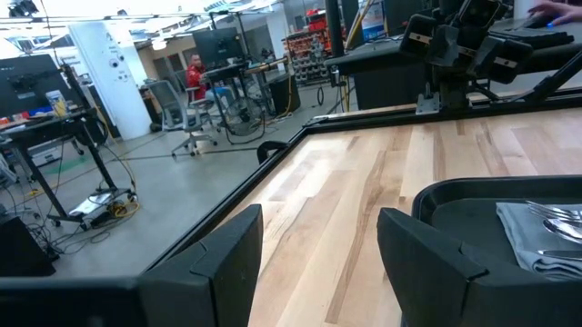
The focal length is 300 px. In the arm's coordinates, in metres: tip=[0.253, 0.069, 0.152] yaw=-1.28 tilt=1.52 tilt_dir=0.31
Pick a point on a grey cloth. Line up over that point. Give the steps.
Grey cloth: pixel (530, 237)
Spot straight below the gripper: below the picture
Gap right in the picture ≈ 0.190 m
Gap up in the picture ≈ 0.150 m
Picture right, in the arm's axes = (cos(yaw), sin(yaw)) = (cos(-1.28), sin(-1.28)) = (0.287, -0.958)
Picture up, in the arm's axes = (-sin(yaw), cos(yaw)) = (0.958, 0.287)
Move = gap right × picture right + gap up × picture up = 0.190 × (0.287, -0.958) + 0.150 × (0.958, 0.287) = (0.198, -0.139) m
Goal = tip + move = (0.253, 0.069) + (0.198, -0.139) = (0.451, -0.070) m
Distance to move = √(0.198² + (-0.139)²) = 0.242 m
Lined up before the move (within 0.02 m)? 0.242 ≥ 0.02, so no
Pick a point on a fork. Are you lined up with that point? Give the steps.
Fork: pixel (546, 212)
Spot straight below the gripper: below the picture
Gap right in the picture ≈ 0.226 m
Gap up in the picture ≈ 0.178 m
Picture right, in the arm's axes = (cos(yaw), sin(yaw)) = (cos(-1.28), sin(-1.28)) = (0.287, -0.958)
Picture up, in the arm's axes = (-sin(yaw), cos(yaw)) = (0.958, 0.287)
Move = gap right × picture right + gap up × picture up = 0.226 × (0.287, -0.958) + 0.178 × (0.958, 0.287) = (0.235, -0.165) m
Goal = tip + move = (0.253, 0.069) + (0.235, -0.165) = (0.488, -0.096) m
Distance to move = √(0.235² + (-0.165)²) = 0.287 m
Lined up (within 0.02 m)? 0.287 ≥ 0.02, so no
